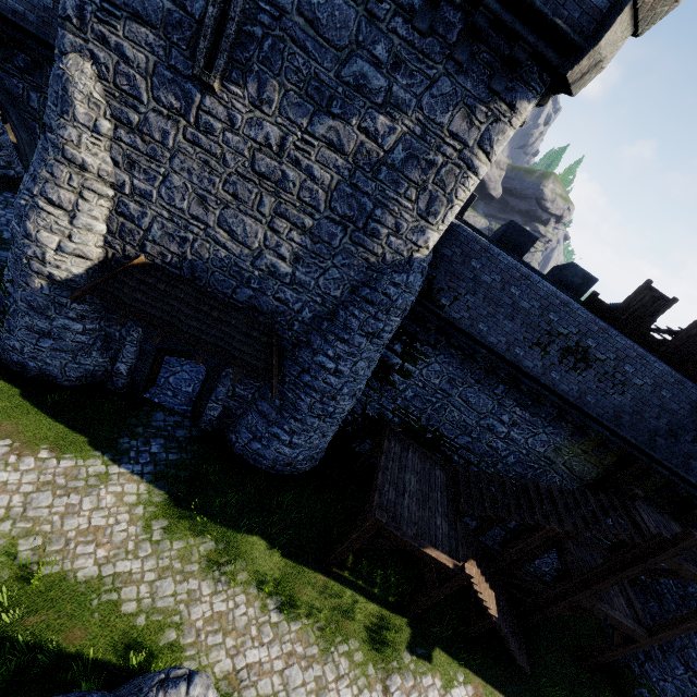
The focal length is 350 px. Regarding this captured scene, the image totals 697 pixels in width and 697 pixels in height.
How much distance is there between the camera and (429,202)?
881cm

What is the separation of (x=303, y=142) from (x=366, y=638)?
13.6 m

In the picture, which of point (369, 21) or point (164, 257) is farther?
point (164, 257)

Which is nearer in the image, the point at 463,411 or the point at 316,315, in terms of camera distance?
the point at 316,315

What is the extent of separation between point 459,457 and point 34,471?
14.2 meters

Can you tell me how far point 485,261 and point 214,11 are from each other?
891cm

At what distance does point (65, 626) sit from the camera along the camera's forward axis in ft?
24.0

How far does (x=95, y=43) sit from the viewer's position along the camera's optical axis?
7609 millimetres

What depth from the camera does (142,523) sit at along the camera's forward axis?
9758 millimetres

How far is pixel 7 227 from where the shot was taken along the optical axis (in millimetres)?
15672

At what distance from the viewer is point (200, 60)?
7559mm

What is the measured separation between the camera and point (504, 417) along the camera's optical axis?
13.4 m

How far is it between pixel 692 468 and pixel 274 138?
17.0m

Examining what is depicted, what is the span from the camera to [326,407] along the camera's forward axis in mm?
11438

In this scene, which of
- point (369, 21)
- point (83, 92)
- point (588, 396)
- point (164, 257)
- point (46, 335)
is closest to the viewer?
point (369, 21)

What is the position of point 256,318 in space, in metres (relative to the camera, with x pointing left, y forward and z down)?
(2.81, 10.64, -0.91)

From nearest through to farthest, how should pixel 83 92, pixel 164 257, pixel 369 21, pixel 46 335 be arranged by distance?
pixel 369 21, pixel 83 92, pixel 164 257, pixel 46 335

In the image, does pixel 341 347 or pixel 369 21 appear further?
pixel 341 347

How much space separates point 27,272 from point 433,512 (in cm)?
1387

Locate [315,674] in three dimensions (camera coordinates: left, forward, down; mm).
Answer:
(854, 8961, 8387)

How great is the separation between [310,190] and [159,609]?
10980 millimetres

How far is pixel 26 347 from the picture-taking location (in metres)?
10.7

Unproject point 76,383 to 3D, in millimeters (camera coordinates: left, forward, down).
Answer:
(9186, 11781, 1197)
